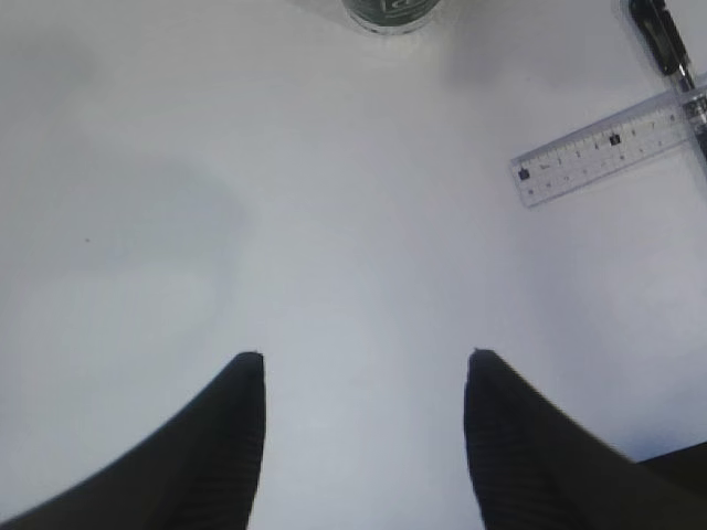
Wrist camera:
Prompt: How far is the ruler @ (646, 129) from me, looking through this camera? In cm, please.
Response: about 29.8 cm

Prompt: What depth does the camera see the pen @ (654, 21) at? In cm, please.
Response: about 29.1 cm

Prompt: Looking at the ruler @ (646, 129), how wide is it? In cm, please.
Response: about 2.9 cm

